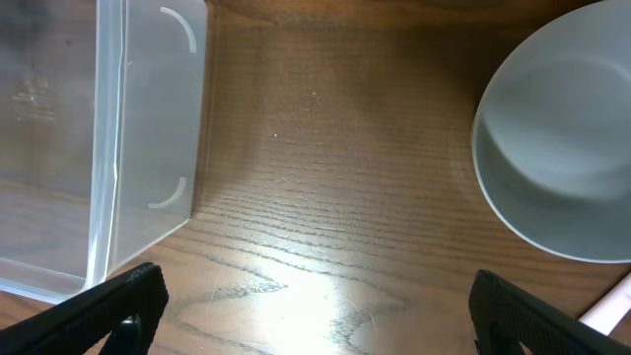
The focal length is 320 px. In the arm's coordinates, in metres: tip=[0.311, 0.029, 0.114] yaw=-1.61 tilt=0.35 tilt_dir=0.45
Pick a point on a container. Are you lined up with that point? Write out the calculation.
Container: pixel (132, 157)
Going straight down, the gripper lands at: (345, 205)
Error right in the image: about -0.162 m
Error up in the image: about 0.031 m
Image right, in the arm's axes = (cos(yaw), sin(yaw)) = (cos(-1.61), sin(-1.61)) = (-0.039, -0.999)
Image up, in the arm's axes = (-sin(yaw), cos(yaw)) = (0.999, -0.039)
Move = error right * image right + error up * image up = -0.162 * (-0.039, -0.999) + 0.031 * (0.999, -0.039) = (0.037, 0.161) m
Goal = tip + move = (0.311, 0.029) + (0.037, 0.161) = (0.348, 0.190) m
Length of the move = sqrt(0.037^2 + 0.161^2) = 0.165 m
Lined up (within 0.02 m)? 0.165 >= 0.02, so no
